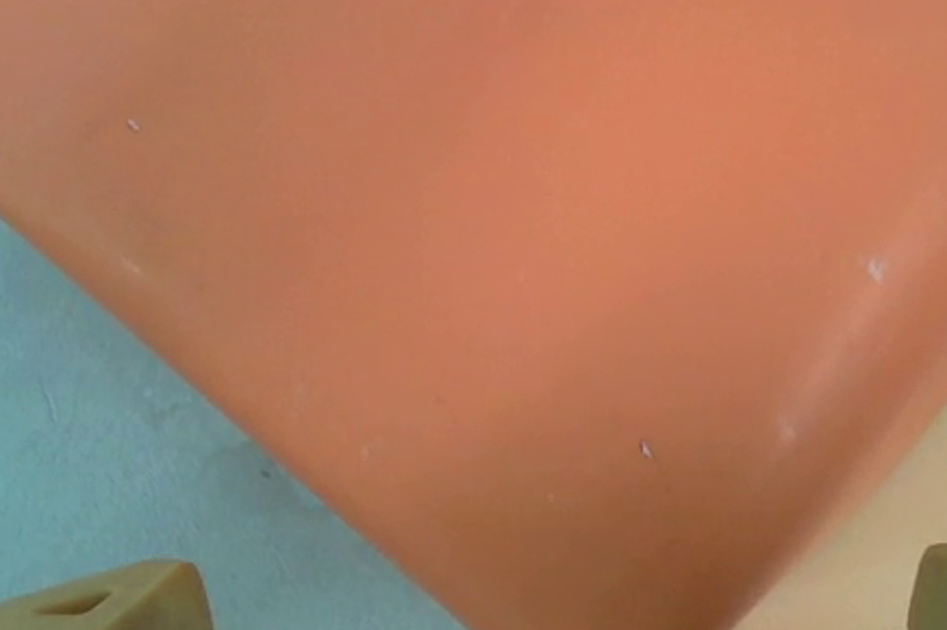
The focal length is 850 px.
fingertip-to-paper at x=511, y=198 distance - 7 cm
